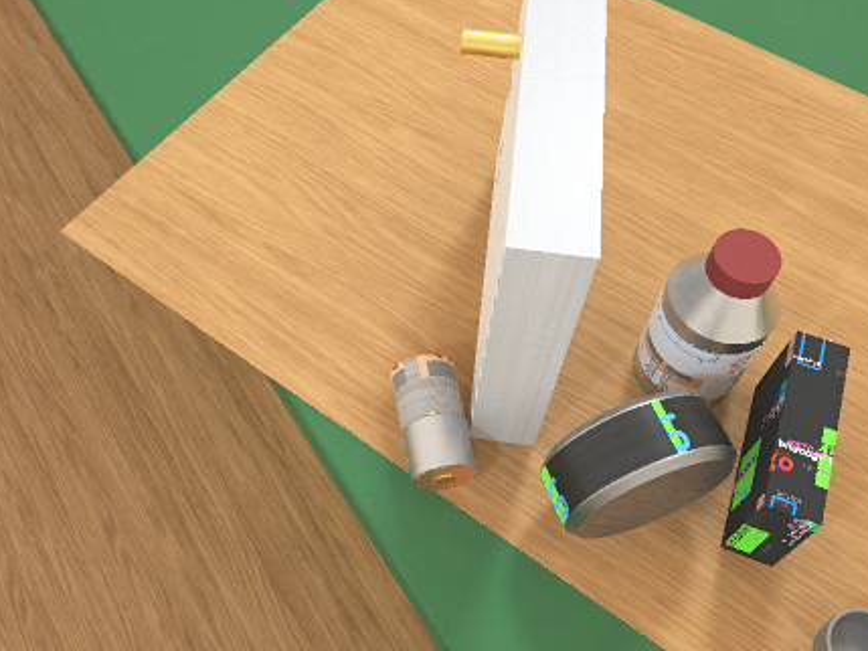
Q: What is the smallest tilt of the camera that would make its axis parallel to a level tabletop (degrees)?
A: 59 degrees
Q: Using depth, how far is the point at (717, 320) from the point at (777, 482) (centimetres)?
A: 7.6 cm
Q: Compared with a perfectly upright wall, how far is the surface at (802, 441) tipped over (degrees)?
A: 90 degrees
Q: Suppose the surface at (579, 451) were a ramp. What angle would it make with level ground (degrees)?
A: 49 degrees
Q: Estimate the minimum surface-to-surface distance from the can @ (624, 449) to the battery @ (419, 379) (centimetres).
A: 3.2 cm
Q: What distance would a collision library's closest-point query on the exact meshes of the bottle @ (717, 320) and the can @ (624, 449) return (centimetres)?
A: 2.0 cm
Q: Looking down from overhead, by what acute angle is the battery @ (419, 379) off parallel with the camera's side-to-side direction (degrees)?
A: 79 degrees
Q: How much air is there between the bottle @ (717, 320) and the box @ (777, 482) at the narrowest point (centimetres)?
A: 1.2 cm
